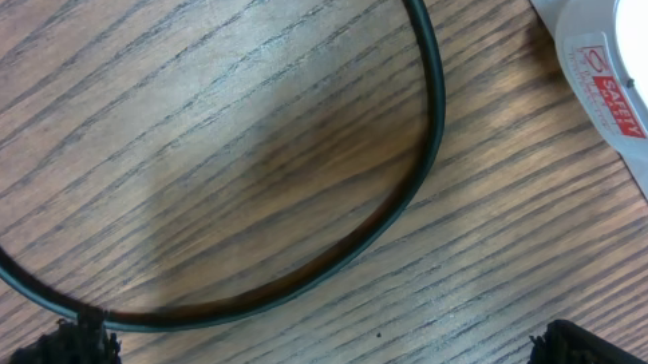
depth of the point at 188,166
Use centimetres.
13.8
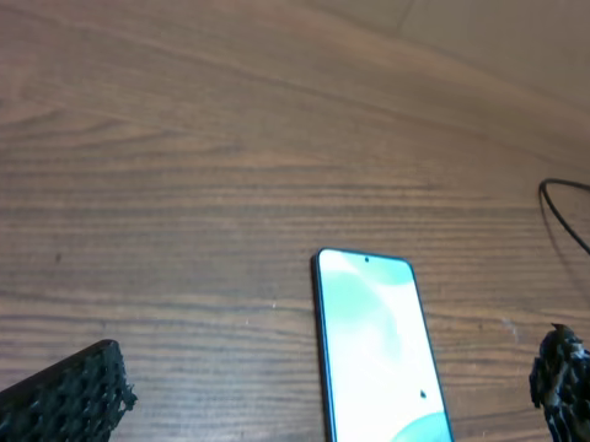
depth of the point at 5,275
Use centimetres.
19.4
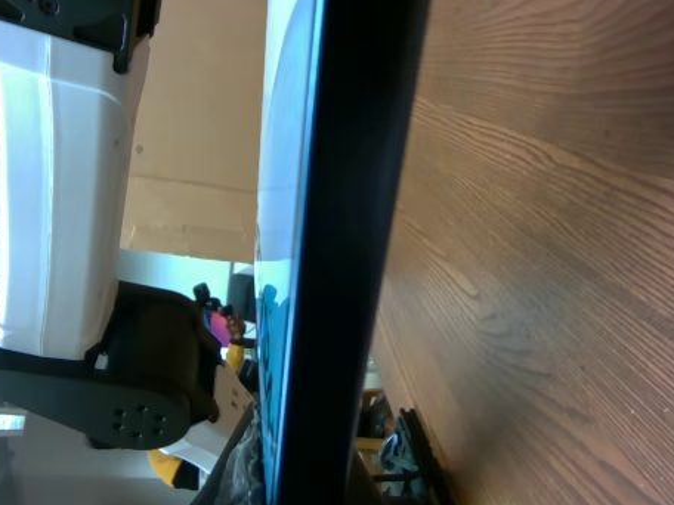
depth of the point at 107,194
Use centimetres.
22.1
